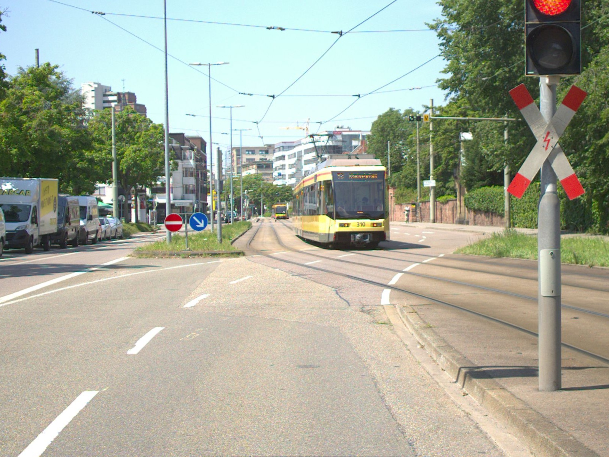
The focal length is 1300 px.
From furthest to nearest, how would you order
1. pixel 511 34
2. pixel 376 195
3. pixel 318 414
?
1. pixel 511 34
2. pixel 376 195
3. pixel 318 414

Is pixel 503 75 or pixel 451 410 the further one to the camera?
pixel 503 75

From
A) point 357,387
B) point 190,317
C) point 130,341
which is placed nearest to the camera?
point 357,387

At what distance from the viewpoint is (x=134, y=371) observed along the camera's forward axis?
12.0m

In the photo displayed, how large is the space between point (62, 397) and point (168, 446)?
2311mm

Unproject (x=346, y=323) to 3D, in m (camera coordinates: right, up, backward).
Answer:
(0.54, -1.20, -16.57)

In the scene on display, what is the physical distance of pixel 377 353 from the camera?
43.7 feet

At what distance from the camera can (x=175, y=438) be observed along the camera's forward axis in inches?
335

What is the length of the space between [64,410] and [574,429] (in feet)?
12.6

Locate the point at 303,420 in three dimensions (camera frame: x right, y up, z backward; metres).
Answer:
(-0.01, -1.33, -9.13)

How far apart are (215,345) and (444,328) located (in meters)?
2.60

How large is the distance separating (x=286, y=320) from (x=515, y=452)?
9.20m

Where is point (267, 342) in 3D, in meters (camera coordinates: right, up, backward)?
(-0.41, -1.25, -14.45)

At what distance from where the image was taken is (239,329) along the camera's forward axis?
16.0m

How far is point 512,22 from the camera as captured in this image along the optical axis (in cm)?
5592

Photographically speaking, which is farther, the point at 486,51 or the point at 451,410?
the point at 486,51

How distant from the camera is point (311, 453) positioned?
797 centimetres

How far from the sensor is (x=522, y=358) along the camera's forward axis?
1166 cm

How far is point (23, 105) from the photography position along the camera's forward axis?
195 ft

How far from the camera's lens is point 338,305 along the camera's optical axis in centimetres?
1920

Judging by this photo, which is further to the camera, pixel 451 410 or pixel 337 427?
pixel 451 410

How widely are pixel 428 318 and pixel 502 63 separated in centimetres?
3963

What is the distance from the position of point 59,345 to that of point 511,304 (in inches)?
280
